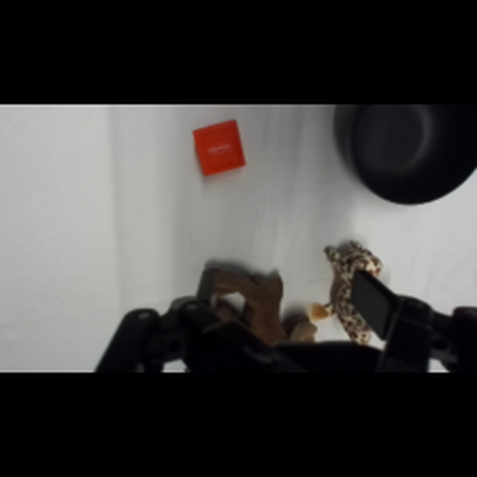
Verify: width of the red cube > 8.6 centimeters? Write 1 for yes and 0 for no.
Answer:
0
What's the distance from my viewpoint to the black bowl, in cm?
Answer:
37.1 centimeters
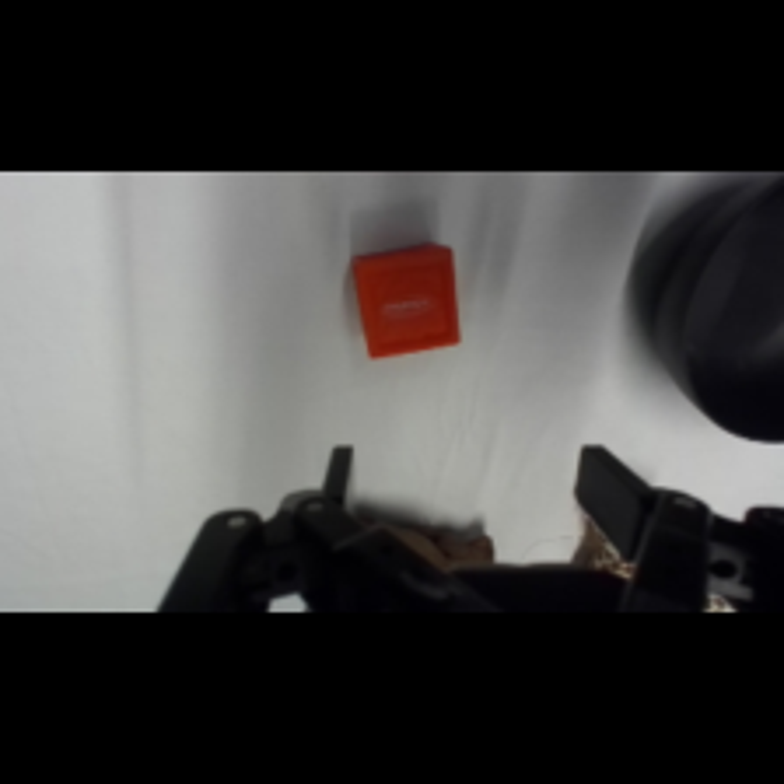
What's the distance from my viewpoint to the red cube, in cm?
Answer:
23.5 centimeters
